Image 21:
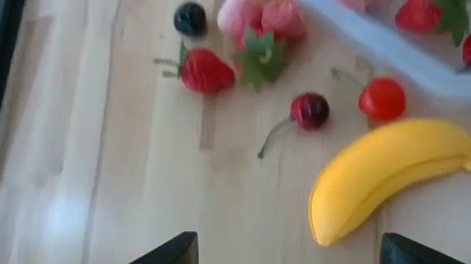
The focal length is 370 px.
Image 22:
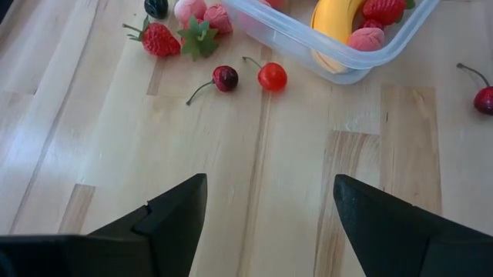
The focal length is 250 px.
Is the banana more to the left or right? right
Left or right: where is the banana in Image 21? right
